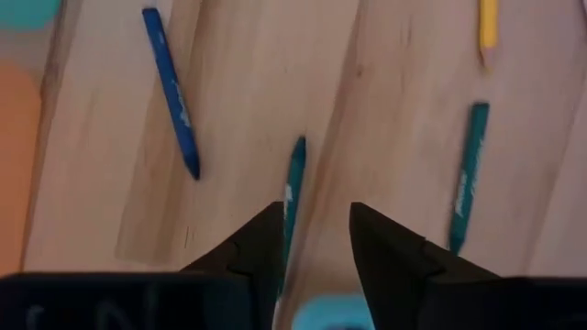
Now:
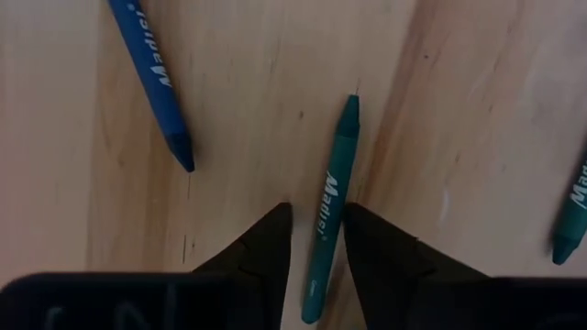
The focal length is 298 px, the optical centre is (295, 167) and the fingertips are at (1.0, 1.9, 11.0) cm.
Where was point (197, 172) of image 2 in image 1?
[201, 182]
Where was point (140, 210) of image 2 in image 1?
[160, 209]
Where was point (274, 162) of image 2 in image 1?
[252, 176]
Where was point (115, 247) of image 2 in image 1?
[138, 236]
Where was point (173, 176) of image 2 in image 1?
[185, 185]
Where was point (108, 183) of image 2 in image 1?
[142, 190]
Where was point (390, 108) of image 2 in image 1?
[326, 144]
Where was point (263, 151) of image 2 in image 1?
[245, 169]
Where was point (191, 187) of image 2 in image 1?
[196, 193]
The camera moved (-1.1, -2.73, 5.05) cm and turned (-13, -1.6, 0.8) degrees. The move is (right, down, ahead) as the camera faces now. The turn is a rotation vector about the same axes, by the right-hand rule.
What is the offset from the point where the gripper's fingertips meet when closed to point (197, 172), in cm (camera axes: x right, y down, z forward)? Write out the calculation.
Match in image 1: (201, 182)
Lens distortion: small
Without the rotation = (201, 182) rotated by (13, 1.6, -0.8) degrees = (209, 115)
Parallax in y = 115 - 172 = -57 px
Pixels from centre = 115 - 167 = -52 px
Depth = (focal length · move down - pixels from centre · move ahead) / parallax = (298 · (-2.73) - (-52) · 5.05) / (-57) = (-813.54 - (-262.6)) / (-57) = -550.94 / (-57) = 9.7 cm
Right of the camera = (x - centre x) · depth / focal length = (197 - 295) · 9.7 / 298 = -3.2 cm
Down from the camera = (y - centre y) · depth / focal length = (172 - 167) · 9.7 / 298 = 0.2 cm
From the fingertips = (right, down, depth) - fingertips = (-3.2, 0.2, 9.7) - (1.0, 1.9, 11.0) = (-4.2, -1.7, -1.3) cm
Between the fingers? no
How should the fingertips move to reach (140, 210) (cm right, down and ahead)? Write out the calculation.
Match in image 1: (160, 209)
Lens distortion: small
Without the rotation = (160, 209) rotated by (13, 1.6, -0.8) degrees = (171, 143)
Parallax in y = 143 - 210 = -67 px
Pixels from centre = 143 - 167 = -24 px
Depth = (focal length · move down - pixels from centre · move ahead) / parallax = (298 · (-2.73) - (-24) · 5.05) / (-67) = (-813.54 - (-121.2)) / (-67) = -692.34 / (-67) = 10.3 cm
Right of the camera = (x - centre x) · depth / focal length = (140 - 295) · 10.3 / 298 = -5.4 cm
Down from the camera = (y - centre y) · depth / focal length = (210 - 167) · 10.3 / 298 = 1.5 cm
From the fingertips = (right, down, depth) - fingertips = (-5.4, 1.5, 10.3) - (1.0, 1.9, 11.0) = (-6.4, -0.4, -0.7) cm
Between the fingers? no
